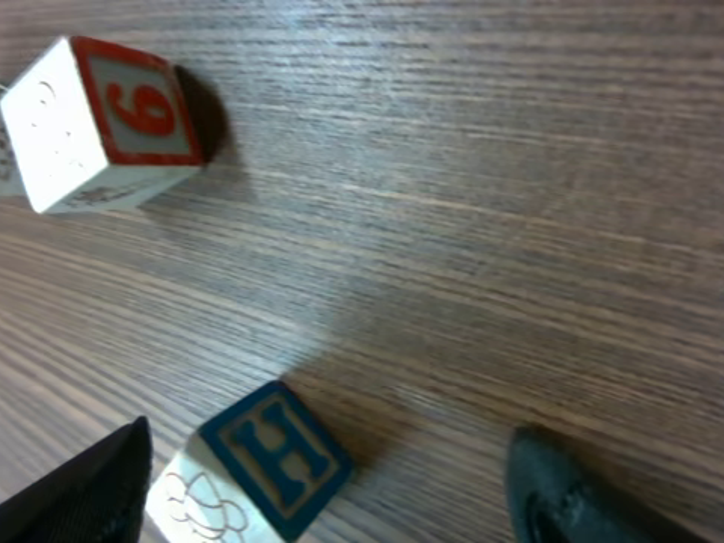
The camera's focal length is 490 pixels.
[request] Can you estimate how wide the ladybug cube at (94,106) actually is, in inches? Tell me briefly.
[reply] Around 1.6 in across.
